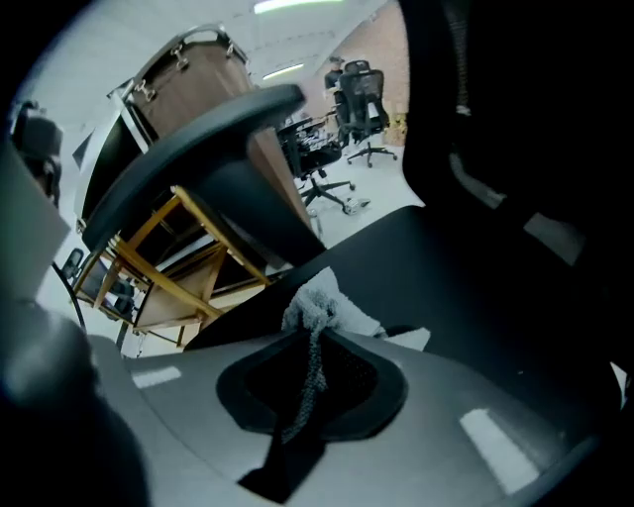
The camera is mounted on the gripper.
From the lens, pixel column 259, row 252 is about 618 millimeters away.
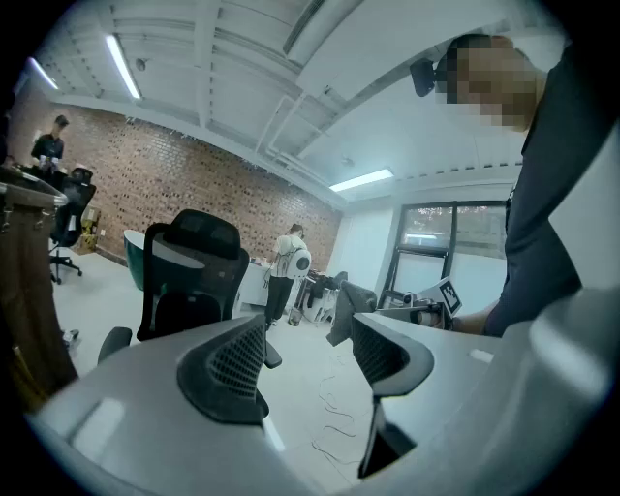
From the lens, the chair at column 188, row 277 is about 555 millimeters away.
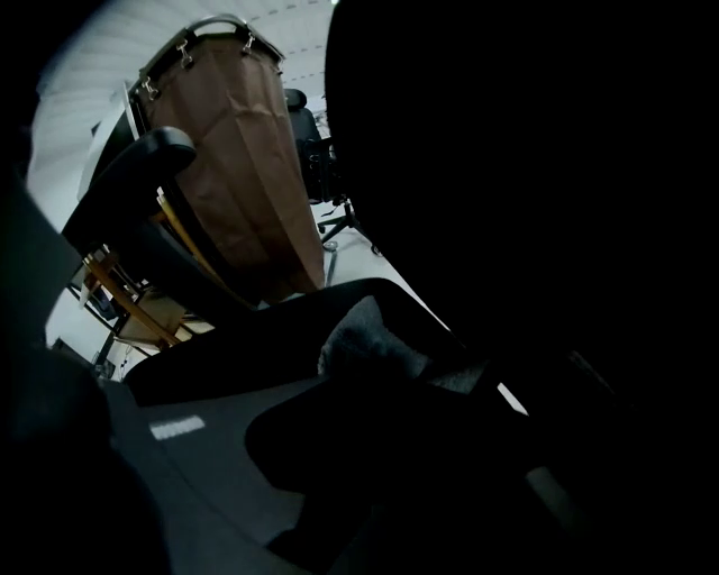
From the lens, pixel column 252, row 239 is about 465 millimeters away.
